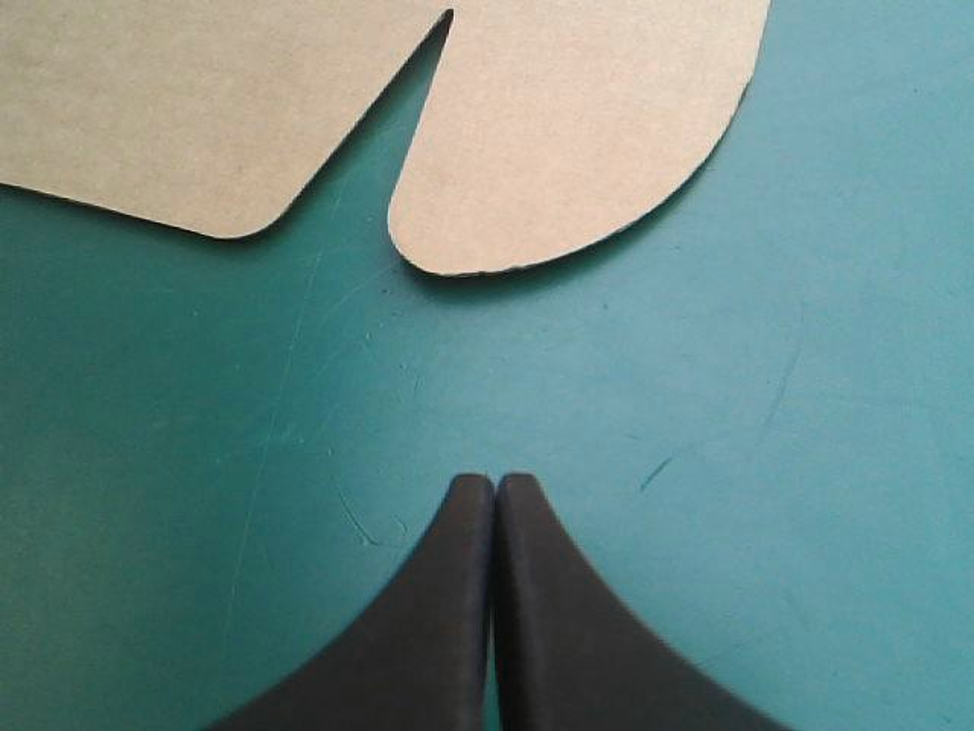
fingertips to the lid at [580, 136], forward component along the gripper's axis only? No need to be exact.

14 centimeters

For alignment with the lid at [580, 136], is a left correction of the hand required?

no

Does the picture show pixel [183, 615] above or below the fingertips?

below

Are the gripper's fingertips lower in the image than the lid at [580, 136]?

yes

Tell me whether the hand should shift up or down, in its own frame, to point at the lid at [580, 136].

up

